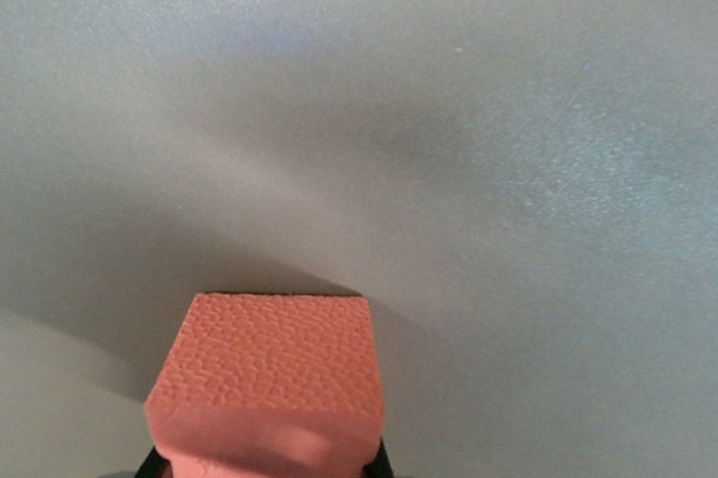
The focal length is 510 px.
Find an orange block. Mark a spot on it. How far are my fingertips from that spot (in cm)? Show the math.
Where the fingertips would meet: pixel (272, 466), depth ≈ 16.4 cm
Orange block: pixel (264, 406), depth ≈ 12.4 cm
Forward = object depth − fingertip depth = 12.4 − 16.4 = -4.0 cm
Right of the fingertips ≈ 0.1 cm
Down from the fingertips ≈ -3.0 cm
Total distance = √(forward² + right² + down²) = √((-4.0)² + 0.1² + (-3.0)²) = 5.0 cm
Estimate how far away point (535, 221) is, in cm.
16.3
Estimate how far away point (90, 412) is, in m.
0.204
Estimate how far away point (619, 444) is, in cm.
20.4
